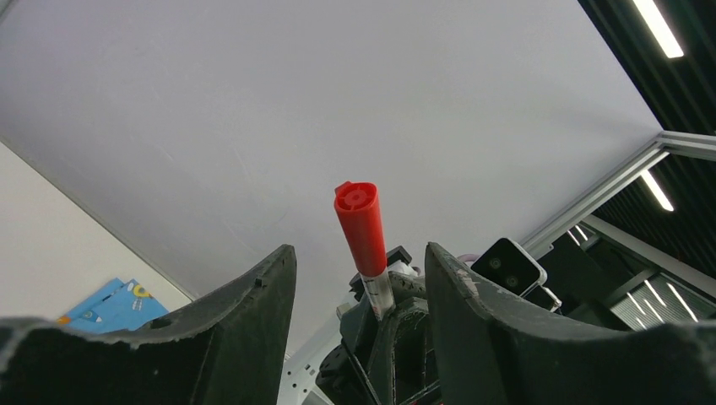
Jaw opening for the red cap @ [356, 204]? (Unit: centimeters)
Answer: 1 cm
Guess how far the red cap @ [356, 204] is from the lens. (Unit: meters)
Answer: 0.10 m
